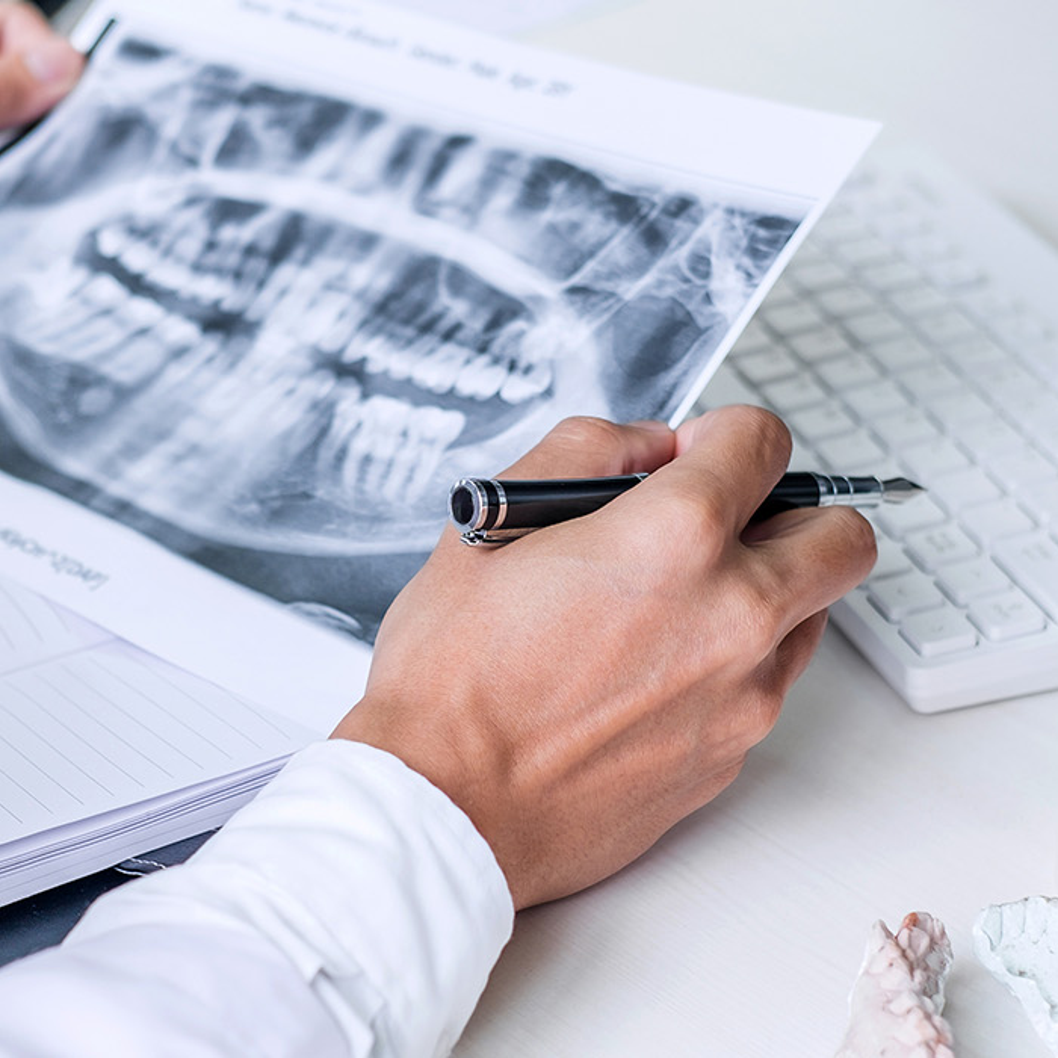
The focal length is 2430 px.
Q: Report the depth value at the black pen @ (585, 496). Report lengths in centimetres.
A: about 66 cm
